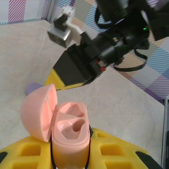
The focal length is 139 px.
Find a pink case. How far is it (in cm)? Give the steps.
Pixel: (69, 137)
Edge pixels: (33, 91), (87, 155)
Size in the image = √((87 - 33)² + (155 - 91)²) = 84 px
Actual size ≈ 4.4 cm
Distance from the camera = focal length × actual size / size in the image = 139 × 4.4 / 84 = 7.3 cm
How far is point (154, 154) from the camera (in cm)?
38.3
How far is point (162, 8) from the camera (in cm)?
19.3
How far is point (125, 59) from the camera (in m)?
0.668
